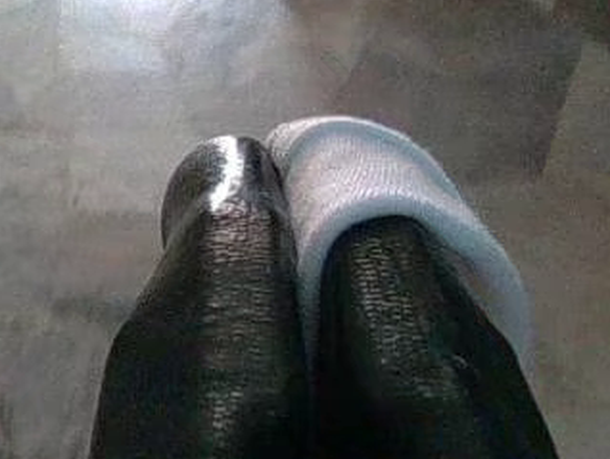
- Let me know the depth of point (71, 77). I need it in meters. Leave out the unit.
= 1.108
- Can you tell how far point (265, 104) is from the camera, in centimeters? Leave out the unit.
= 108.1
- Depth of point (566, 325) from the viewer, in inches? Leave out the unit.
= 35.3
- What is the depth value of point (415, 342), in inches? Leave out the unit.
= 2.4
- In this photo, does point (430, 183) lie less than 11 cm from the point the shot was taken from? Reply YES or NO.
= YES
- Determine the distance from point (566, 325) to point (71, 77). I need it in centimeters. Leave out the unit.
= 73.6
